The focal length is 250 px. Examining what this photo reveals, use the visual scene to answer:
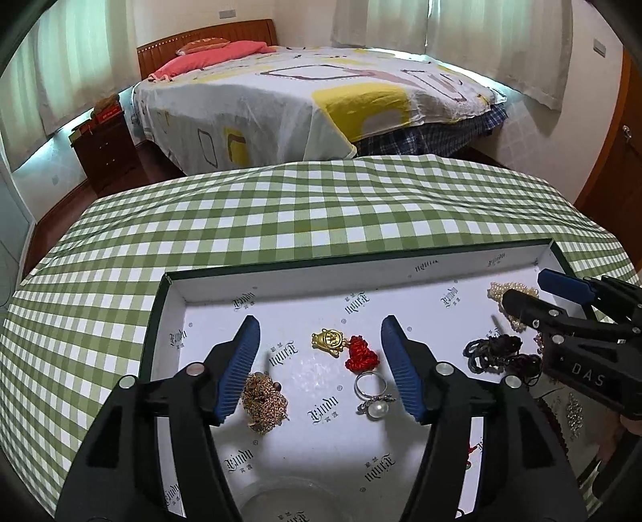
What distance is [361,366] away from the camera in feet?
0.434

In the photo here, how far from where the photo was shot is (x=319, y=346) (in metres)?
0.145

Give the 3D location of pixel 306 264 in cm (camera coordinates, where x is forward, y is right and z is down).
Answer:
(14.8, -0.9, 0.3)

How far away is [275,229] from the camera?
0.210 metres

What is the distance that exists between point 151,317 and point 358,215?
0.178 meters

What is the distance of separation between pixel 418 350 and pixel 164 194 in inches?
14.11

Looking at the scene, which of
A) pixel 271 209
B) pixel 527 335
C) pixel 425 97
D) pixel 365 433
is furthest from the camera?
pixel 425 97

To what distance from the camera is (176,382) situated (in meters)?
0.065

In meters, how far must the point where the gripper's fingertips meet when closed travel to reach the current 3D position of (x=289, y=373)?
0.038

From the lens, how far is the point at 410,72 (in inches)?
25.16

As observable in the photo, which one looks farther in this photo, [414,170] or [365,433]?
[414,170]

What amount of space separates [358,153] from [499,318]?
0.314m

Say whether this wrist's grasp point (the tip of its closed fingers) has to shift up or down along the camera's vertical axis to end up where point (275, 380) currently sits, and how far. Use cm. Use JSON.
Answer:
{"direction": "down", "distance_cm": 3.6}

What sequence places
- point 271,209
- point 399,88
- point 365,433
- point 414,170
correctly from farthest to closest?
point 399,88
point 414,170
point 271,209
point 365,433

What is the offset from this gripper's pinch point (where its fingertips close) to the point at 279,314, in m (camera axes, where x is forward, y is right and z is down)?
(0.028, -0.027, 0.002)

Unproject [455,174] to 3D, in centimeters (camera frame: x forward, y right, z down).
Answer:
(31.0, 19.7, -12.5)

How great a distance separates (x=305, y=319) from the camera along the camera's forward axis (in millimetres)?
157

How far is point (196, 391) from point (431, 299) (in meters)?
0.156

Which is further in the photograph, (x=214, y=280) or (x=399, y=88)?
(x=399, y=88)

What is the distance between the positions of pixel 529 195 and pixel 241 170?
1.532 feet

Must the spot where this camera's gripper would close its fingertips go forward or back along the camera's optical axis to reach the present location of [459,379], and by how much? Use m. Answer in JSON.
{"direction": "back", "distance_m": 0.064}

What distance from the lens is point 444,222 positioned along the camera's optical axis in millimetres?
198

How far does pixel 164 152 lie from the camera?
101.6 cm

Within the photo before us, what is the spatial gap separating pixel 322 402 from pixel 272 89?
403 millimetres

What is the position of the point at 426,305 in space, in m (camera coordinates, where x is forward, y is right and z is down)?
(0.161, 0.074, 0.033)

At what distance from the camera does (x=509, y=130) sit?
1017mm
